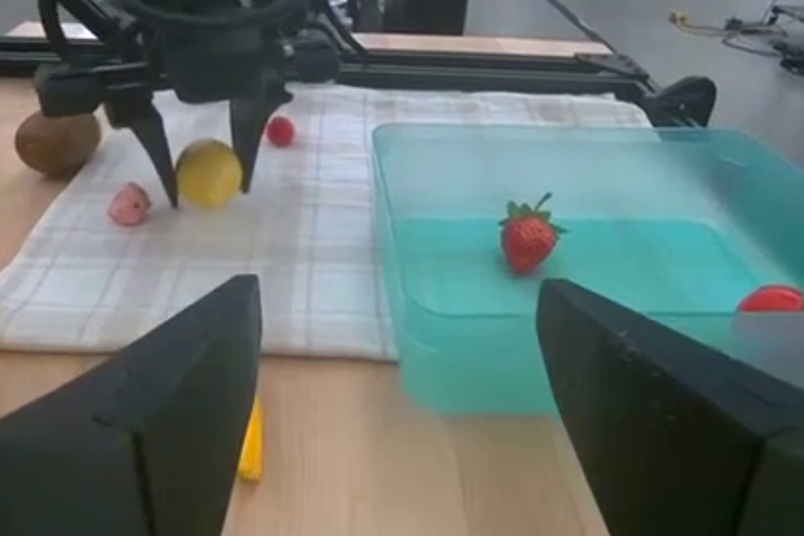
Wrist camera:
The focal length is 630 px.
Query: For alignment with the strawberry at column 527, row 230, would you move the gripper left or right? Tell me briefly.
Result: Hmm, right.
Query: does the teal tupperware fall within 30 centimetres of gripper tips
Result: no
Query: Does the TCP fall short of the strawberry at column 527, row 230 after 10 centimetres along its heading?
Result: yes
